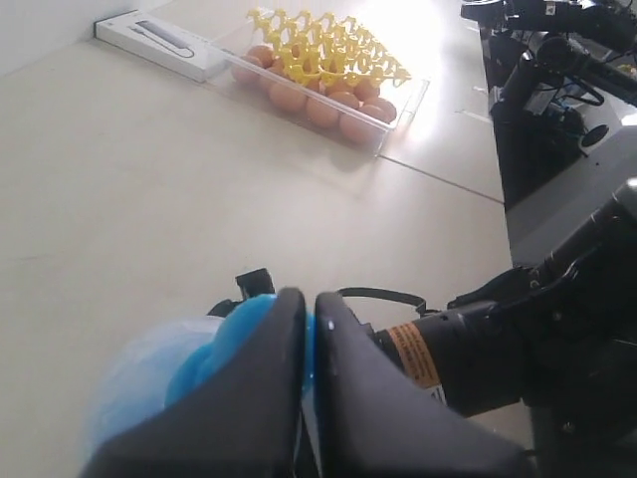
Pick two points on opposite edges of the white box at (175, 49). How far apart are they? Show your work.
Actual span ≈ 18.5 cm
Endpoints: (106, 19), (222, 69)
Apparent span = sqrt((222 - 106)^2 + (69 - 19)^2) = 126 px
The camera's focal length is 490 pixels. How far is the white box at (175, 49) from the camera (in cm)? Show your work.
Depth = focal length * actual span / apparent span = 490 * 18.5 / 126 = 71.9 cm
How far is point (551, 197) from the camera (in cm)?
116.0
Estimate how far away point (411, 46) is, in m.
1.070
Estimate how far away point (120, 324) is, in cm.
39.3
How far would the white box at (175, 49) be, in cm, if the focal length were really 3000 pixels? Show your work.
Depth = focal length * actual span / apparent span = 3000 * 18.5 / 126 = 440.5 cm
